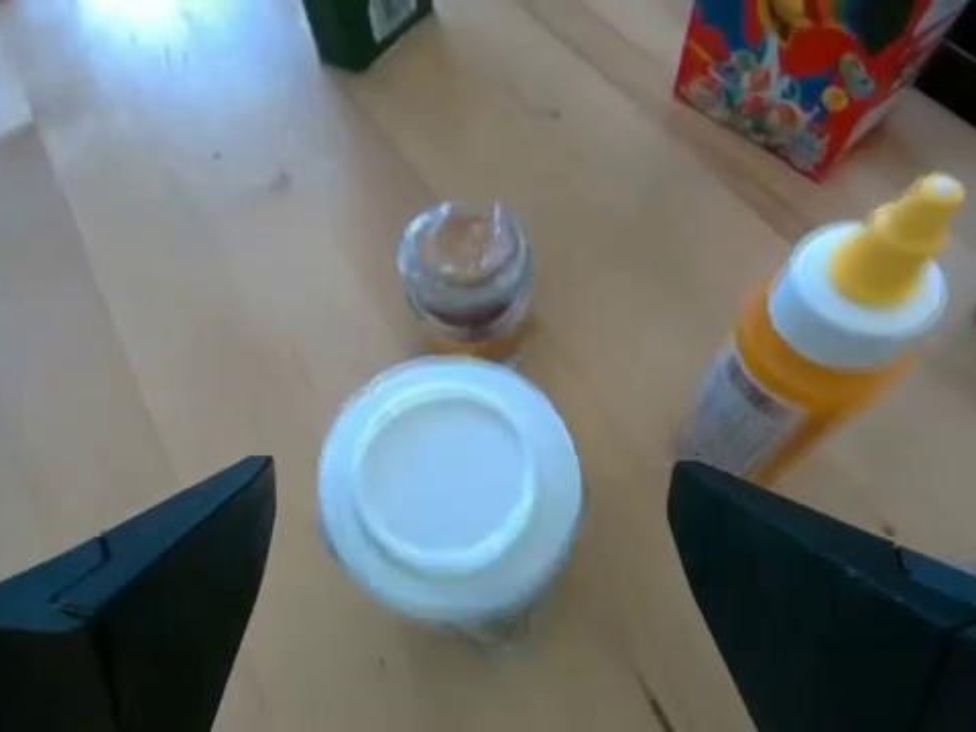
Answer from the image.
Do you know how wide the white-lidded jar at (450, 478) is in centimeters? Answer: 4.5
For my depth test, please say which of the small cork-topped jar at (464, 251) and the white-lidded jar at (450, 478) is the farther object. Answer: small cork-topped jar
Roughly how far is the white-lidded jar at (450, 478) from the small cork-topped jar at (464, 251) in the actual scene in centimeters? Answer: 9.7
